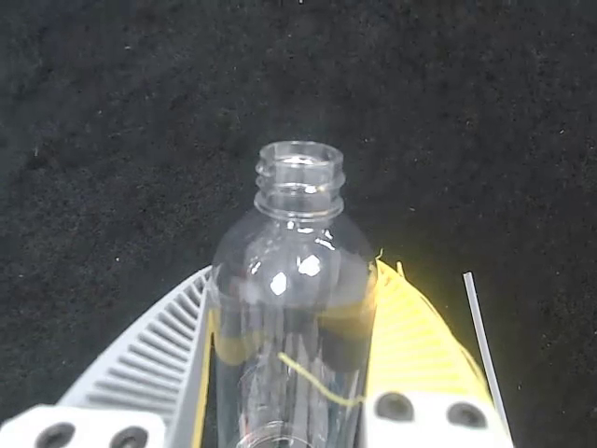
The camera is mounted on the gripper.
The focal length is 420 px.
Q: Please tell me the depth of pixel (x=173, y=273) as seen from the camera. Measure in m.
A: Along the camera's viewing axis, pixel (x=173, y=273) is 0.16 m out.
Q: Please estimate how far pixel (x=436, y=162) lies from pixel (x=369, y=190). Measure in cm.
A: The distance from pixel (x=436, y=162) to pixel (x=369, y=190) is 3 cm.
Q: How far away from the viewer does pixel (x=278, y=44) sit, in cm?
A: In this image, the depth of pixel (x=278, y=44) is roughly 17 cm.
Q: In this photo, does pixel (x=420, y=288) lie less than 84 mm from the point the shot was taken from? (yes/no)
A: no
